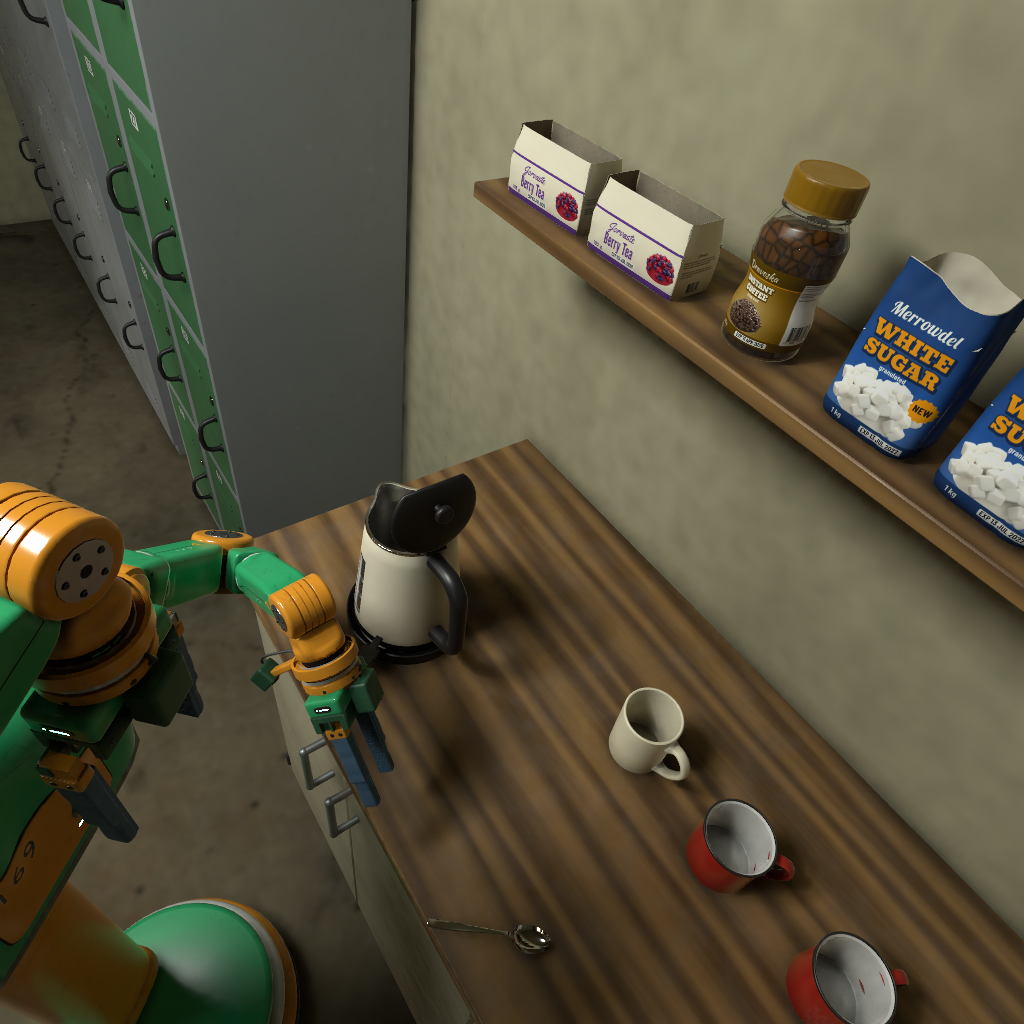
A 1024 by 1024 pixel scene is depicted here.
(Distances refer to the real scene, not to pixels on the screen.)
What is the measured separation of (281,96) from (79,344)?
2174mm

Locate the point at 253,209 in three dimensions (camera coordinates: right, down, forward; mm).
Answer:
(-470, -550, 1253)

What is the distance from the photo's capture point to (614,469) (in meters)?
1.186

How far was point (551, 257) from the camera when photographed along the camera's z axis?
112.9cm

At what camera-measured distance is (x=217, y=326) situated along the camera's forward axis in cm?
136.0

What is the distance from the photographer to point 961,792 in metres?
0.847

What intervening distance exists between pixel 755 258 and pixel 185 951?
4.991 feet

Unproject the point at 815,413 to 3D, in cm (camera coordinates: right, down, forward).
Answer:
(27.8, -9.0, 63.1)

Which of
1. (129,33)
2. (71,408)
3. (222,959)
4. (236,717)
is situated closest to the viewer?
(129,33)

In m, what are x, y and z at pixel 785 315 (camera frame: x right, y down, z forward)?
(0.255, -0.184, 0.643)

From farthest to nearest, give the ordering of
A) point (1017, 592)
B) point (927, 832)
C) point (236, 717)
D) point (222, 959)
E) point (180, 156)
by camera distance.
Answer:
point (236, 717) → point (222, 959) → point (180, 156) → point (927, 832) → point (1017, 592)

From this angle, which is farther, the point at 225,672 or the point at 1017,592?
the point at 225,672

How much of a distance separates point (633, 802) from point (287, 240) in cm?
116.1

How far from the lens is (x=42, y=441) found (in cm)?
243.3

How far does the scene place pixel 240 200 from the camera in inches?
48.40

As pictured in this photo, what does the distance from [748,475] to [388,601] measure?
0.520 m

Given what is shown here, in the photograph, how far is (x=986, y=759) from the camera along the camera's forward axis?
80.4 centimetres

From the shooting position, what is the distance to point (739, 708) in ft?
3.339

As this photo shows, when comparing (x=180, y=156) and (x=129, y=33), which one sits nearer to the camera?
(x=129, y=33)

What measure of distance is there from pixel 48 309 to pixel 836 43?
3.282 meters

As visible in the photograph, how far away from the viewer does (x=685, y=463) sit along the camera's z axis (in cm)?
104.0

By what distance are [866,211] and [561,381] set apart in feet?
1.943

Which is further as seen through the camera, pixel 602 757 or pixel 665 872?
pixel 602 757
